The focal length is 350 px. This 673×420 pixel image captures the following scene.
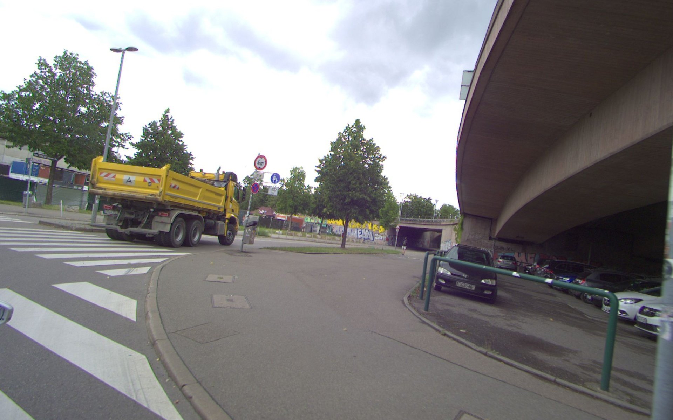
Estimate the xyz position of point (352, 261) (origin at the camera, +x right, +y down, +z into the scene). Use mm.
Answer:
(644, 1766, 15003)

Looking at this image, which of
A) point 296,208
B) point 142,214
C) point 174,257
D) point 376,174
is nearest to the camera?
point 174,257

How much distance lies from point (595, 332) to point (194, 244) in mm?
13039

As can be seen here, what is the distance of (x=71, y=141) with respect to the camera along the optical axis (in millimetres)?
26221

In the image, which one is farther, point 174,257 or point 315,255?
point 315,255

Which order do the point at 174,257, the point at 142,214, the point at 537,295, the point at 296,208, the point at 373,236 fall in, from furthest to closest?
1. the point at 373,236
2. the point at 296,208
3. the point at 537,295
4. the point at 142,214
5. the point at 174,257

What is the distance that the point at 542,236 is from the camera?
31.4 m

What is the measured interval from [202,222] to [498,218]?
32.8 metres

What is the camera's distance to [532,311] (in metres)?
9.52

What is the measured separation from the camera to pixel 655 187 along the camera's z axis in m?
12.4

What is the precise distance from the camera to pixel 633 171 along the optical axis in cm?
1140

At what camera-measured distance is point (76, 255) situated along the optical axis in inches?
312

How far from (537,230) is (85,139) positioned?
37331 mm

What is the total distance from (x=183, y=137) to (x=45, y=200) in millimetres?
12188

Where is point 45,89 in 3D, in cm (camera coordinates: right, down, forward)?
(-2190, -937, 2584)

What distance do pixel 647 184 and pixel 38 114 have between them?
3367 cm

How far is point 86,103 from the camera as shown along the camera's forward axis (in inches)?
1007

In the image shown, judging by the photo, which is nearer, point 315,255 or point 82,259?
point 82,259

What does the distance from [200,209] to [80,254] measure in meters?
6.14

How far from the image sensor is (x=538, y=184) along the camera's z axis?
17.3m

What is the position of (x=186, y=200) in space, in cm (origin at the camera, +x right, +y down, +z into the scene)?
(-556, -68, 1268)

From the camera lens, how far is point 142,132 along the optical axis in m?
31.9

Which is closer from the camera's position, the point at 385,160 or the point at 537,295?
the point at 537,295
